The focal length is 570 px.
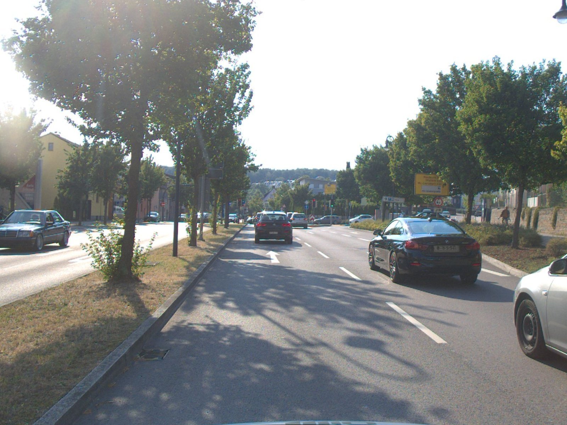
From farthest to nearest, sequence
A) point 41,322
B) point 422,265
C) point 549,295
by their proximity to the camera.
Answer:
point 422,265 > point 41,322 > point 549,295

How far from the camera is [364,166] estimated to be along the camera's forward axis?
50821 millimetres

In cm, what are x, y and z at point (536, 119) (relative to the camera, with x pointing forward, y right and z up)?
(1991, 892, 312)

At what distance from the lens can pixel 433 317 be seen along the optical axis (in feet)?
27.7

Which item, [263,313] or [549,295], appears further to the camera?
[263,313]

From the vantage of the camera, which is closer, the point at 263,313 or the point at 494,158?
the point at 263,313

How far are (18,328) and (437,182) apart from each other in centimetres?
3435

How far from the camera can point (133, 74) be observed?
398 inches

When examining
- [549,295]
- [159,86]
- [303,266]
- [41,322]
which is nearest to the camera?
[549,295]

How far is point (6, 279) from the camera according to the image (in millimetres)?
12275

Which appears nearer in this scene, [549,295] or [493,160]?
[549,295]

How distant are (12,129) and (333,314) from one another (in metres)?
29.1

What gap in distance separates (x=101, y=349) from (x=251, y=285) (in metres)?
6.00

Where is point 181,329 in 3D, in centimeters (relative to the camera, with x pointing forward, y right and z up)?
(735, -130, -142)

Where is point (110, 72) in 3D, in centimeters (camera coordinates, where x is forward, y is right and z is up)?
(853, -256, 198)

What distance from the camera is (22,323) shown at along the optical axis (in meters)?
6.94

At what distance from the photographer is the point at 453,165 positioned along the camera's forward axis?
102 feet

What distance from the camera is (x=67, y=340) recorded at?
6.08m

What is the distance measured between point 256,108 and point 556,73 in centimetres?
1112

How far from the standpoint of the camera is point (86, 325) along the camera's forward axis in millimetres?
6782

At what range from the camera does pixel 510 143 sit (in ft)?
67.4

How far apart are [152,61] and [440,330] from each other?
17.9 ft

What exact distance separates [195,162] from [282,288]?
10.8 m
